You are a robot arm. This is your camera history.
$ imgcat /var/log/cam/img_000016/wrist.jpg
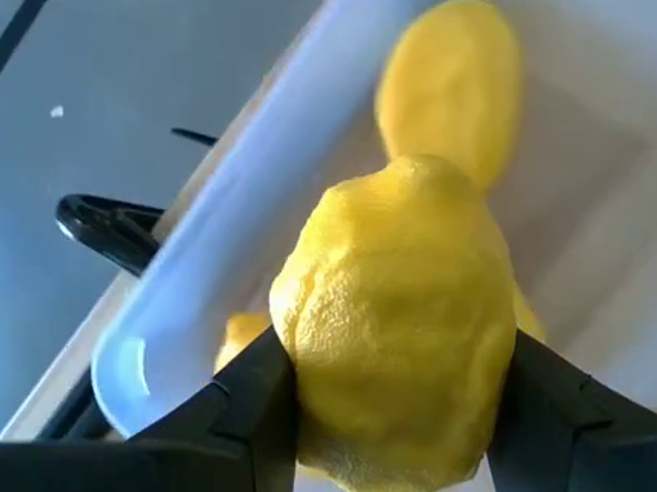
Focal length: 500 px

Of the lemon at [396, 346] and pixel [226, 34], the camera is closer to the lemon at [396, 346].
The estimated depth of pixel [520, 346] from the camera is 8.7 centimetres.
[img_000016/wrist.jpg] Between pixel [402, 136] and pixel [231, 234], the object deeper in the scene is pixel [231, 234].
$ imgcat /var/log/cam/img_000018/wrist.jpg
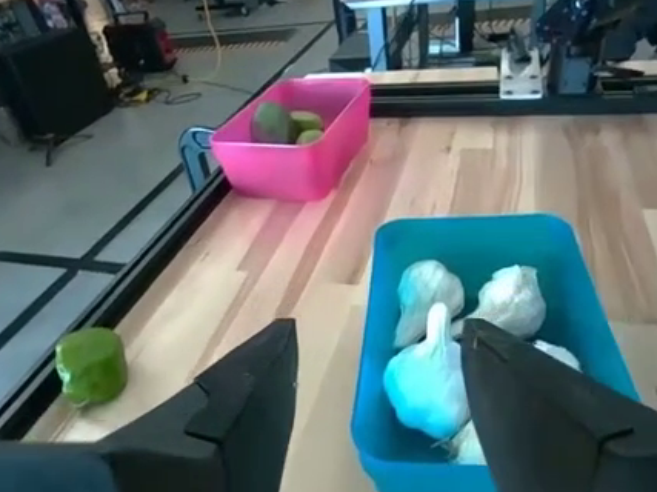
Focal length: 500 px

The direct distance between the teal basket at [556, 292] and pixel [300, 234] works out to 23.1 centimetres.
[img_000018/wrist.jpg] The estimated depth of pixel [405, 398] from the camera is 27.2 centimetres.
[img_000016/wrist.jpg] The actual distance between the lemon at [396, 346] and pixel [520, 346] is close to 2.5 centimetres.
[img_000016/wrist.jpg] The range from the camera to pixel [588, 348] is 17.4 centimetres.
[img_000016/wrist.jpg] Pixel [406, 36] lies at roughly 15.4 centimetres from the camera.
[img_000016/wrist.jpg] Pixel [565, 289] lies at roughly 17.7 centimetres from the camera.
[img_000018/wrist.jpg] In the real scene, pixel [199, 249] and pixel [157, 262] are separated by 4.0 centimetres, point to point.
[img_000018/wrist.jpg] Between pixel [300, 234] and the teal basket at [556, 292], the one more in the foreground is the teal basket at [556, 292].
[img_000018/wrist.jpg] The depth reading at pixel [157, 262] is 45.3 centimetres.
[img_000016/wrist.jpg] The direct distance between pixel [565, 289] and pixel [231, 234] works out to 12.3 centimetres.
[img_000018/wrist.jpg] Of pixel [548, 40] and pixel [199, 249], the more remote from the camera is pixel [548, 40].
